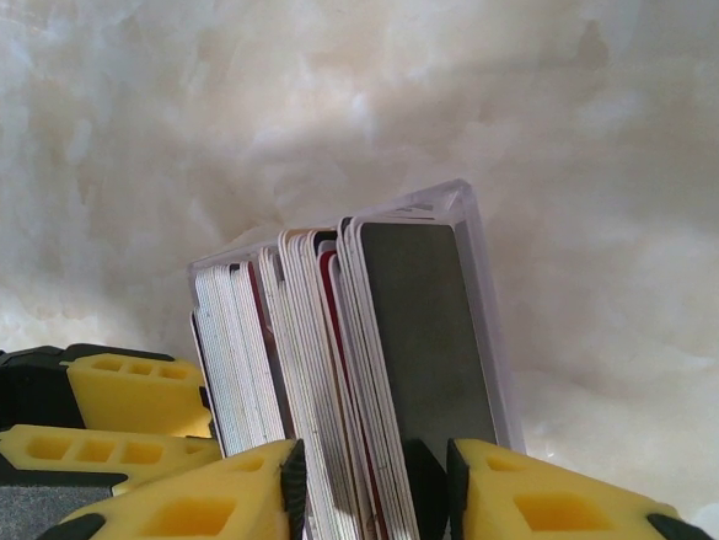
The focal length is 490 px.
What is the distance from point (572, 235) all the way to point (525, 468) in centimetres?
9.0

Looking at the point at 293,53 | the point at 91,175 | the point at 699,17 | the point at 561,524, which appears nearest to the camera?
the point at 561,524

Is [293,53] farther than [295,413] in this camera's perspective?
Yes

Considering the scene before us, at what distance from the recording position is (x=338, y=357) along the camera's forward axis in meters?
0.104

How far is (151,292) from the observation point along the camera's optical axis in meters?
0.232

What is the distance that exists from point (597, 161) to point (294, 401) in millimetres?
110

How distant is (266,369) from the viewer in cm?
13.2

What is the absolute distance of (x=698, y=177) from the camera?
0.129m

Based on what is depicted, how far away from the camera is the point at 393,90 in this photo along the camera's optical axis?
6.58 inches

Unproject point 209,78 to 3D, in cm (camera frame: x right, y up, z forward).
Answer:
(-6.2, 8.0, 20.3)

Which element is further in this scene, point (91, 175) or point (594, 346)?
point (91, 175)

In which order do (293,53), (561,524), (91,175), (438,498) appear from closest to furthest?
(561,524), (438,498), (293,53), (91,175)

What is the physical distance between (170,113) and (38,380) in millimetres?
120

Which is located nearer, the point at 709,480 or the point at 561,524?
the point at 561,524

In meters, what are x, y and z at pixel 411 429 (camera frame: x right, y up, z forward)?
(0.011, -0.034, 0.101)

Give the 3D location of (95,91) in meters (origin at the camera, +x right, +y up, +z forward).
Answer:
(-0.127, 0.086, 0.236)

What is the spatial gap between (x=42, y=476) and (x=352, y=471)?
78 millimetres

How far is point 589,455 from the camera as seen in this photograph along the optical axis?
0.149m

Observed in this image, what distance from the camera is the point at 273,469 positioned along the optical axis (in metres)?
0.078

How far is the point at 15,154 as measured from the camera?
27.1 cm

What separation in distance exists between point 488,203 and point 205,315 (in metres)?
0.094

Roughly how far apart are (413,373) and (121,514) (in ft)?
0.204

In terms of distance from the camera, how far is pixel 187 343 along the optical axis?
0.734 feet
